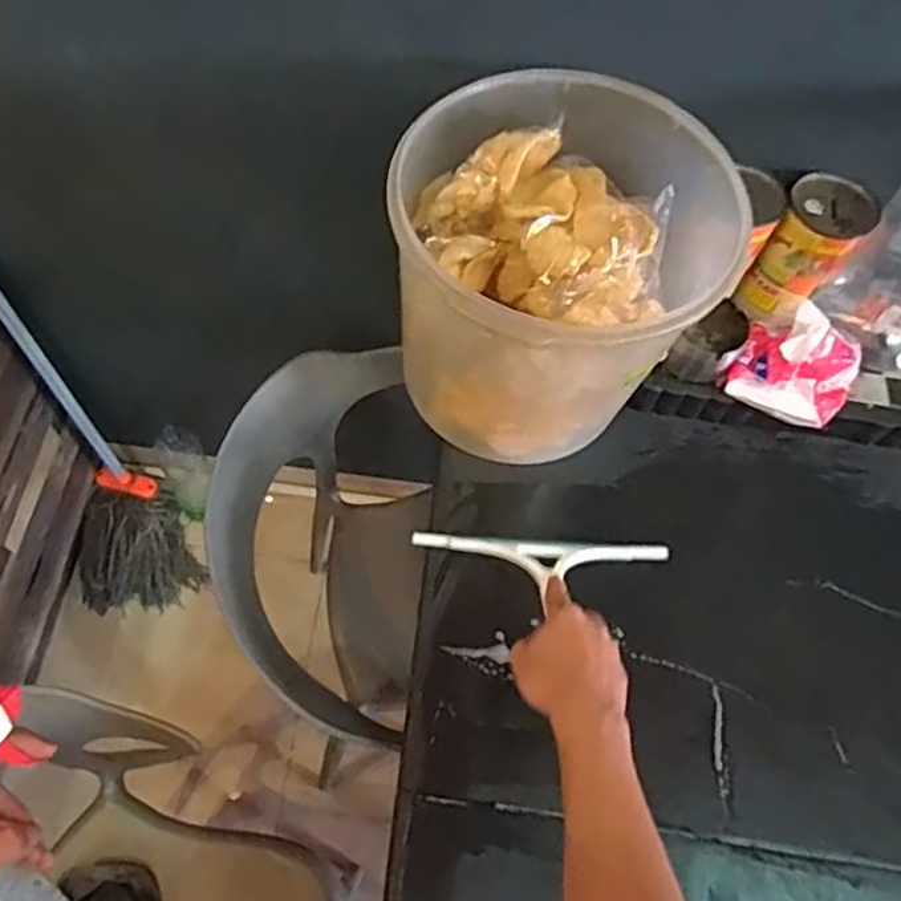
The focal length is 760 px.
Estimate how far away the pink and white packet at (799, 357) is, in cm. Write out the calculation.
Opposite edges: (812, 301), (734, 400)
Actual size ≈ 12.9 cm
Size in the image = √((812 - 734)² + (400 - 301)²) = 126 px
Depth = focal length × actual size / size in the image = 760 × 12.9 / 126 = 77.8 cm
